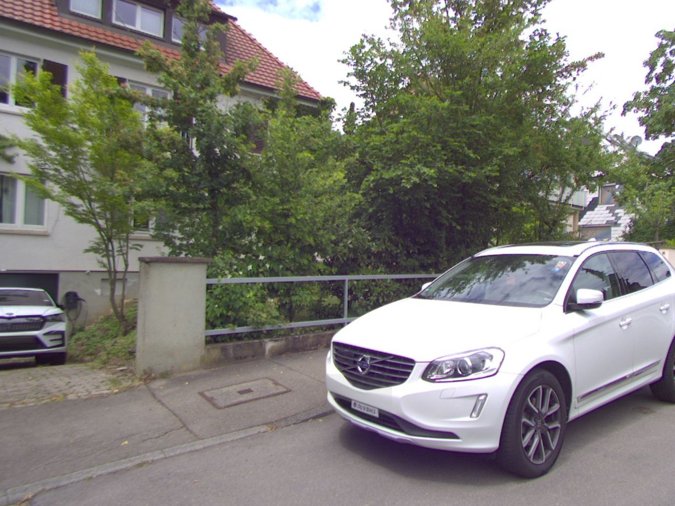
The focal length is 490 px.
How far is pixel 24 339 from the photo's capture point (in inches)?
342

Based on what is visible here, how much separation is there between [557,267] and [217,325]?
432cm

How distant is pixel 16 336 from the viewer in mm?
8615

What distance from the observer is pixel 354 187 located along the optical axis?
30.0ft

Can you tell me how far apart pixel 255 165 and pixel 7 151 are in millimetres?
9495

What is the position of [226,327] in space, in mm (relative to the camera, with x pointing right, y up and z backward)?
(-1414, -920, -6403)

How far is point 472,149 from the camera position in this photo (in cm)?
937

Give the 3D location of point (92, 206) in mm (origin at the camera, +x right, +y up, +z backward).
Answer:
(-5030, 933, -10385)

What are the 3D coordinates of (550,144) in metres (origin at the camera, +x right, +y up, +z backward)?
(4.42, 2.18, -10.02)

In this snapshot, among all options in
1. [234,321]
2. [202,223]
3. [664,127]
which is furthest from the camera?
[664,127]

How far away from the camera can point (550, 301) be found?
12.6ft

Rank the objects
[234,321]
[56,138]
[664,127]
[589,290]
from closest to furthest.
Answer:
[589,290]
[234,321]
[56,138]
[664,127]

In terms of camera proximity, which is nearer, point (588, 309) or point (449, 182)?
point (588, 309)

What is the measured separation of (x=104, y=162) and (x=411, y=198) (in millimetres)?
6340

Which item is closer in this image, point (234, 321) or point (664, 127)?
point (234, 321)

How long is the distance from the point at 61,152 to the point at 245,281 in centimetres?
532

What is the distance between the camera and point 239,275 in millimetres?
6649

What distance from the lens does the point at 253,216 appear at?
7079mm

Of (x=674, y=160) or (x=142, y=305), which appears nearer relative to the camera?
(x=142, y=305)

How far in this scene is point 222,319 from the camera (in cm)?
671

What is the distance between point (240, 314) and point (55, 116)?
5.96 metres

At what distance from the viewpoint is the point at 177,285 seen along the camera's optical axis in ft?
19.3

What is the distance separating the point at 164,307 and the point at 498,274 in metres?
3.88
